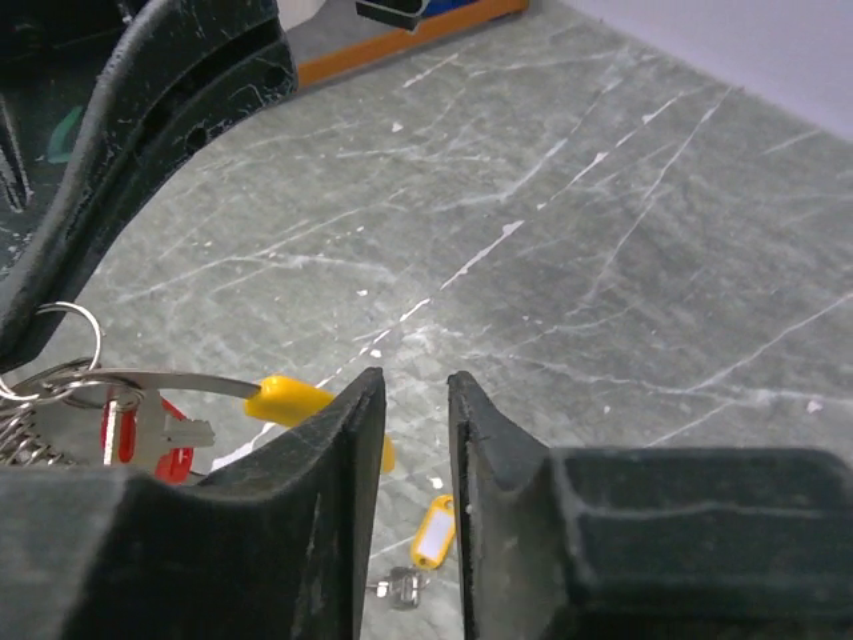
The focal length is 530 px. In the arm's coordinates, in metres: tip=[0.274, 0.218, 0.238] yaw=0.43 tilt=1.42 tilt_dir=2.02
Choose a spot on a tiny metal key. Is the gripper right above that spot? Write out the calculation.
Tiny metal key: pixel (397, 586)
Where the gripper would land: (468, 519)
Offset right in the picture: about -0.046 m
Offset up in the picture: about -0.040 m
Picture right, in the arm's axes = (cos(yaw), sin(yaw)) = (cos(0.43), sin(0.43)) = (0.909, 0.417)
Picture up, in the arm's axes = (-sin(yaw), cos(yaw)) = (-0.417, 0.909)
Move = offset right * picture right + offset up * picture up = -0.046 * (0.909, 0.417) + (-0.040) * (-0.417, 0.909) = (-0.025, -0.056) m
Goal = tip + move = (0.274, 0.218) + (-0.025, -0.056) = (0.249, 0.162) m
Distance to move = sqrt((-0.025)^2 + (-0.056)^2) = 0.061 m
Lined up (within 0.02 m)? 0.061 >= 0.02, so no
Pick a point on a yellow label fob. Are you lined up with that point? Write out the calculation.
Yellow label fob: pixel (435, 532)
Where the gripper would land: (468, 519)
Offset right in the picture: about -0.022 m
Offset up in the picture: about -0.009 m
Picture right, in the arm's axes = (cos(yaw), sin(yaw)) = (cos(0.43), sin(0.43)) = (0.909, 0.417)
Picture up, in the arm's axes = (-sin(yaw), cos(yaw)) = (-0.417, 0.909)
Move = offset right * picture right + offset up * picture up = -0.022 * (0.909, 0.417) + (-0.009) * (-0.417, 0.909) = (-0.016, -0.017) m
Goal = tip + move = (0.274, 0.218) + (-0.016, -0.017) = (0.258, 0.201) m
Distance to move = sqrt((-0.016)^2 + (-0.017)^2) = 0.023 m
Lined up (within 0.02 m)? 0.023 >= 0.02, so no
